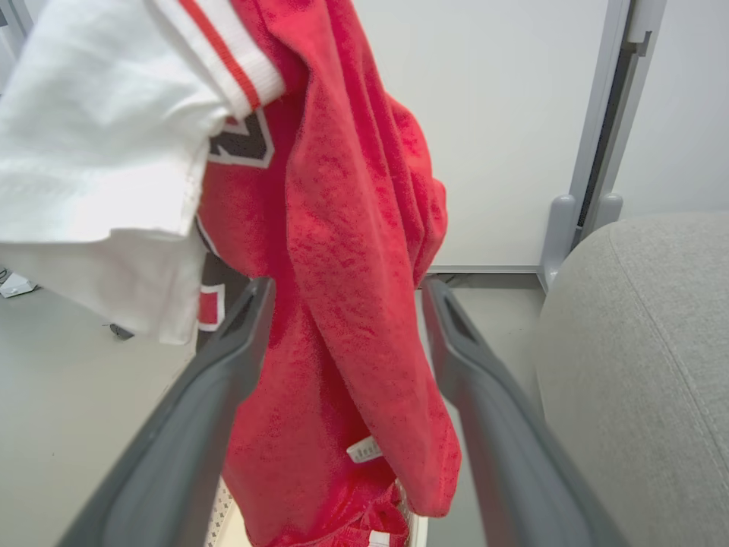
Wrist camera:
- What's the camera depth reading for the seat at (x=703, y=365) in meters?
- 0.26 meters
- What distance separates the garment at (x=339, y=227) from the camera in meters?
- 0.10 meters
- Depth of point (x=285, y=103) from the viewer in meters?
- 0.10 meters
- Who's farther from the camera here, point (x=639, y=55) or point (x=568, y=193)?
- point (x=568, y=193)
